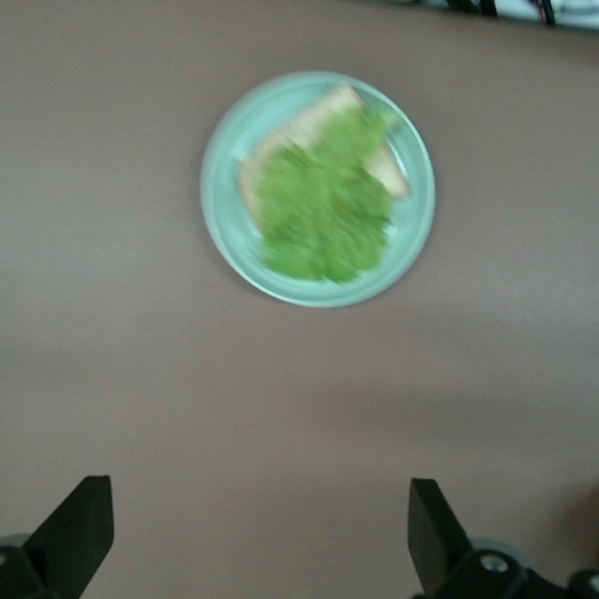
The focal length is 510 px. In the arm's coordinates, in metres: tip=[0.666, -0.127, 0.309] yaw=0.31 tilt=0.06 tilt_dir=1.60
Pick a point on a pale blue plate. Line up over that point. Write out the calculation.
Pale blue plate: pixel (280, 98)
Spot straight below the gripper: (275, 377)
Offset right in the image ~ 0.010 m
Offset up in the image ~ 0.247 m
Image right, in the arm's axes = (cos(yaw), sin(yaw)) = (cos(0.31), sin(0.31)) = (0.952, 0.305)
Image up, in the arm's axes = (-sin(yaw), cos(yaw)) = (-0.305, 0.952)
Move = offset right * image right + offset up * image up = 0.010 * (0.952, 0.305) + 0.247 * (-0.305, 0.952) = (-0.066, 0.238) m
New position = tip + move = (0.666, -0.127) + (-0.066, 0.238) = (0.600, 0.111) m
Distance to move = sqrt((-0.066)**2 + 0.238**2) = 0.247 m
Lined up before the move (within 0.02 m)? 0.247 >= 0.02, so no
